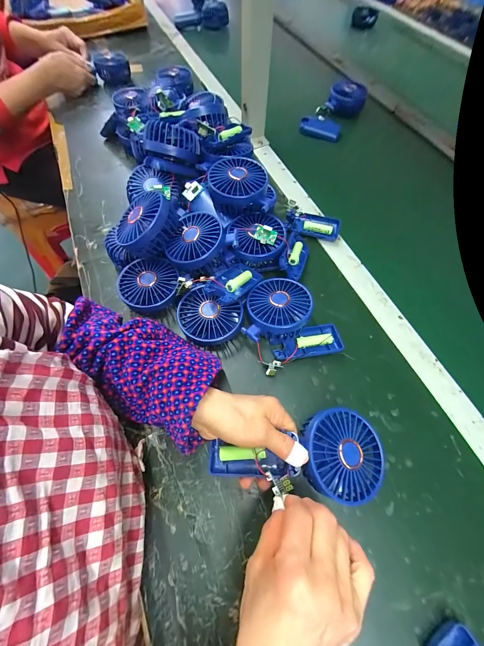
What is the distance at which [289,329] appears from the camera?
31.7cm

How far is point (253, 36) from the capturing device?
479 millimetres

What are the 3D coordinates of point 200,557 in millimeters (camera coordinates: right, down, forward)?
(-43, 243, 262)

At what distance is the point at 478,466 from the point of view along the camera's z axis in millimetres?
294

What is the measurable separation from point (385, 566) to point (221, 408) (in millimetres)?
235

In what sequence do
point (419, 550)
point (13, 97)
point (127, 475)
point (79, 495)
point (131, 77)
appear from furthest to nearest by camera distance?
point (131, 77) → point (13, 97) → point (419, 550) → point (127, 475) → point (79, 495)

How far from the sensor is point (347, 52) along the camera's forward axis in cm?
101.6

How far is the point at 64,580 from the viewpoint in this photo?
0.150m

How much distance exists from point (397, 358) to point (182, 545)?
34.4cm

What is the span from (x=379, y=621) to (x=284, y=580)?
179 mm

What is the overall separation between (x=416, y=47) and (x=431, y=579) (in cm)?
150.1

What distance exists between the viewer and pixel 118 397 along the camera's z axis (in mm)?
281

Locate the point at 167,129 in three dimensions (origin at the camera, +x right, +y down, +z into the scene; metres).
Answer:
(-0.112, -0.289, 0.377)

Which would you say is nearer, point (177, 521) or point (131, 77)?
point (177, 521)

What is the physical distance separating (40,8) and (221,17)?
499 millimetres

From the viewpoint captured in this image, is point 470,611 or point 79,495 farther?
point 470,611

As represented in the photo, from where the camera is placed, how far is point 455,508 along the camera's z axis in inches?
10.88

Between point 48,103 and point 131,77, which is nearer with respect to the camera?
point 48,103

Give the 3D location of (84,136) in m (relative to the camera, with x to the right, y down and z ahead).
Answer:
(-0.350, -0.415, 0.560)

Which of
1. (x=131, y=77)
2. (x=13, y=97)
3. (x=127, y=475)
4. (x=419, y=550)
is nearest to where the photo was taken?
(x=127, y=475)

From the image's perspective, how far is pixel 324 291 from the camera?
0.398 m

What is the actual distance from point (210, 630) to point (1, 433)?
0.870 ft

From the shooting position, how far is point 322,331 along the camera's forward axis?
0.359 meters
